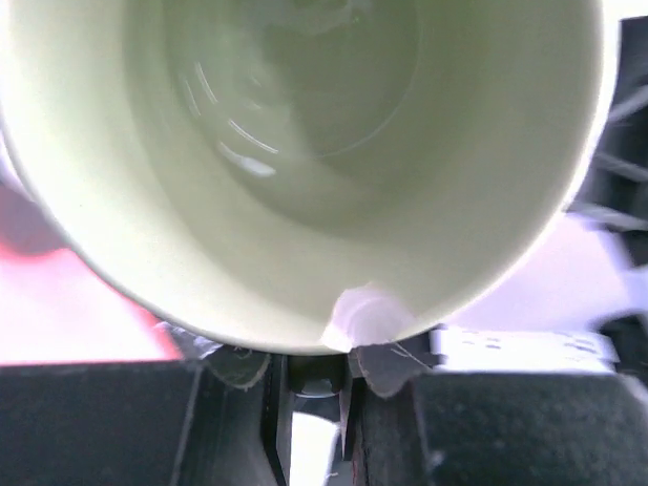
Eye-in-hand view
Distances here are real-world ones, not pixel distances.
Question: Kindly provide the distance between point (511,368) and point (304,148). Reply in plain English.
Answer: The distance of point (511,368) from point (304,148) is about 430 millimetres.

Question: What is the distance between the camera and point (423,335)? Reply in plain English.
Answer: Along the camera's viewing axis, point (423,335) is 514 millimetres out.

Question: Tell me: point (475,424) or point (304,148), which is nearer the camera? Reply in plain English.
Answer: Of point (475,424) and point (304,148), nearest the camera position is point (475,424).

Question: closest to cam between point (511,368) and point (611,129)? Reply in plain English.
Answer: Looking at point (511,368) and point (611,129), the camera sits closer to point (611,129).

Question: How far does the camera sit from point (530,467)? Reply in plain English.
Answer: Measured from the camera, point (530,467) is 29 millimetres away.

Question: Range to point (641,88)? Reply in plain English.
Answer: From where the picture was taken, point (641,88) is about 172 millimetres away.

